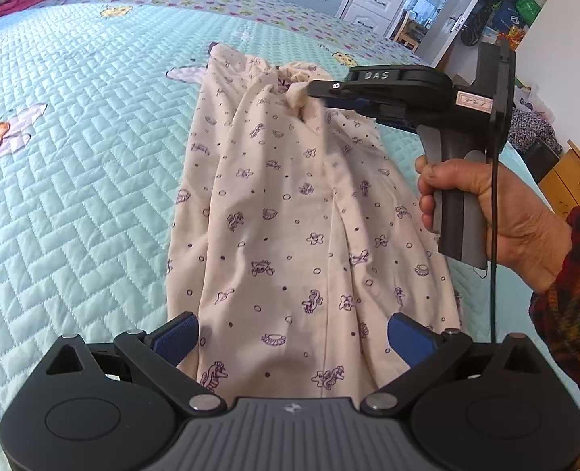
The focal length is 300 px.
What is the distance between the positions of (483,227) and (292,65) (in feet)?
1.192

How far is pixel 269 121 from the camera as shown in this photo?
28.1 cm

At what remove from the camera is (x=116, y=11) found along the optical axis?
1.485ft

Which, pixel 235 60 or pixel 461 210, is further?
pixel 235 60

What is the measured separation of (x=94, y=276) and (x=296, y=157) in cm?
19.7

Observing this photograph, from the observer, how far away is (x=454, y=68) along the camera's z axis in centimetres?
215.6

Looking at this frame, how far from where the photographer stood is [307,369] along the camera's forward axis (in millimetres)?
160

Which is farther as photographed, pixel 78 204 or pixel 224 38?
pixel 224 38

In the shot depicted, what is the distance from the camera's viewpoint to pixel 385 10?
169.9 centimetres

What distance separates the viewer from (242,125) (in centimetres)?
27.4

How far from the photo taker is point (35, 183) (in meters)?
0.172

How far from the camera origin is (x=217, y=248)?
0.182 metres

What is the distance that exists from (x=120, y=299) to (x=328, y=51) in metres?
0.701

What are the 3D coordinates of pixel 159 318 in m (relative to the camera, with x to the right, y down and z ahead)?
(-0.074, 0.046, 0.155)

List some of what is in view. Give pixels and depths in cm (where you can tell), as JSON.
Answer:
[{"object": "quilted bed cover", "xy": [75, 179], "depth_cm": 19.0}, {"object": "cream garment", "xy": [297, 219], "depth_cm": 22.8}, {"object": "wooden cabinet", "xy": [579, 186]}]

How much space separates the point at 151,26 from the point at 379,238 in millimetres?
553

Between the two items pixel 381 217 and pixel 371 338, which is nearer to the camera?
pixel 371 338

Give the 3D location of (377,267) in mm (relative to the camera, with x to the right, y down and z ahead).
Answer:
(67, 24, 221)
